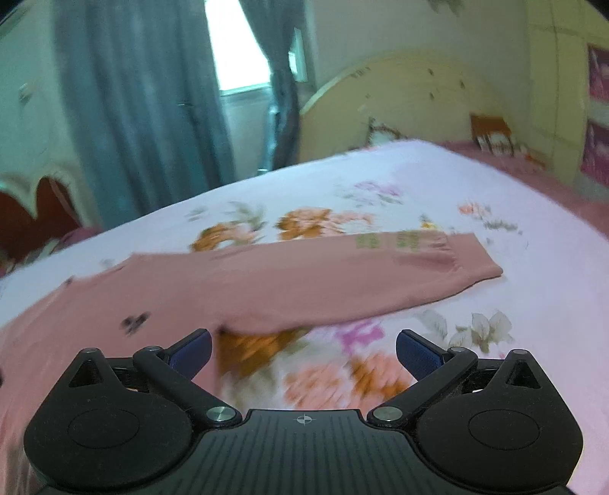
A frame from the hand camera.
Prompt: what depth is the sleeve near (362, 274) at
Give it in mm.
Response: about 356 mm

Prompt: The sheet near (533, 304) is how far from the camera in mm?
Response: about 269 mm

Prompt: What is the distance between the sleeve near (362, 274) and the sheet near (533, 304), measured point to point in mm?
Response: about 235 mm

Prompt: 280 mm: is the surface at (317, 285) farther than that from the camera? (yes/no)
Response: yes

Prompt: Looking at this photo, is the surface at (84, 254) or the surface at (483, 70) farther from where the picture was taken?
Response: the surface at (483, 70)

Prompt: I'd like to know the distance between the surface at (253, 324) and the surface at (84, 254). Give it in mm.
Response: about 523 mm

Prompt: Distance from the surface at (132, 209) to the surface at (483, 70) in mm?
Response: about 2373 mm

Prompt: I need to know if the surface at (272, 363) is closer than 490 mm to the camera. (yes/no)
Response: yes

